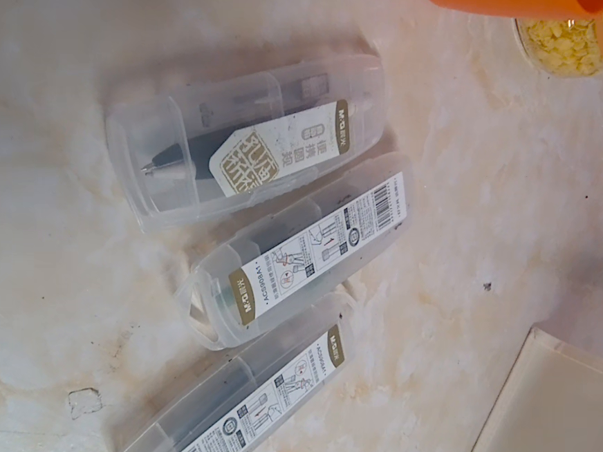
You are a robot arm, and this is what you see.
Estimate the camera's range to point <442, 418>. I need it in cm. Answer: In this image, the depth of point <442, 418> is roughly 36.4 cm.
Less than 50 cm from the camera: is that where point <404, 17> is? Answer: yes
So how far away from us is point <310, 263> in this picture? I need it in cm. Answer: The camera sees point <310, 263> at a depth of 21.1 cm.
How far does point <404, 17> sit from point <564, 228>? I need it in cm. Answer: Taking depth into account, point <564, 228> and point <404, 17> are 28.6 cm apart.
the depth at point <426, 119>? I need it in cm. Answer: Point <426, 119> sits 28.1 cm from the camera.
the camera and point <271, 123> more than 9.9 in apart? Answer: no
